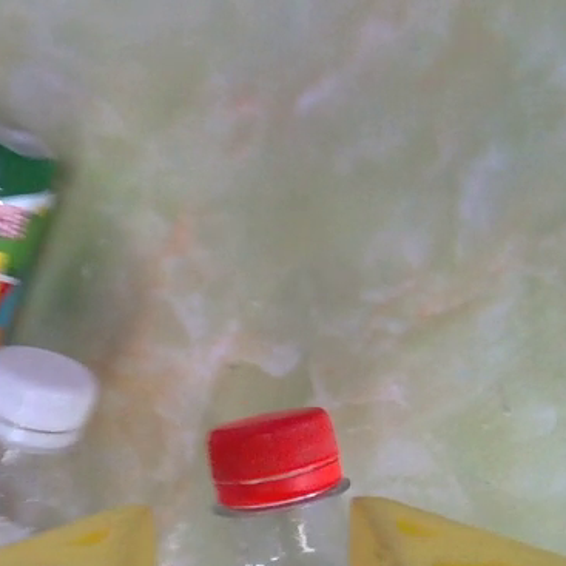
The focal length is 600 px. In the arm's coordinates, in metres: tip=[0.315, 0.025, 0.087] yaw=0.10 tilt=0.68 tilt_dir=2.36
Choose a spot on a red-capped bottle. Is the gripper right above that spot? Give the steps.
Red-capped bottle: at (275, 460)
Spot straight below the gripper: (335, 475)
Error right in the image ≈ -0.011 m
Error up in the image ≈ 0.004 m
Image right, in the arm's axes = (cos(yaw), sin(yaw)) = (cos(0.10), sin(0.10)) = (0.995, 0.100)
Image up, in the arm's axes = (-sin(yaw), cos(yaw)) = (-0.100, 0.995)
Move = error right × image right + error up × image up = -0.011 × (0.995, 0.100) + 0.004 × (-0.100, 0.995) = (-0.011, 0.003) m
New position = tip + move = (0.315, 0.025) + (-0.011, 0.003) = (0.304, 0.028) m
Length of the move = √((-0.011)² + 0.003²) = 0.011 m
Lined up (within 0.02 m)? 0.011 < 0.02, so yes
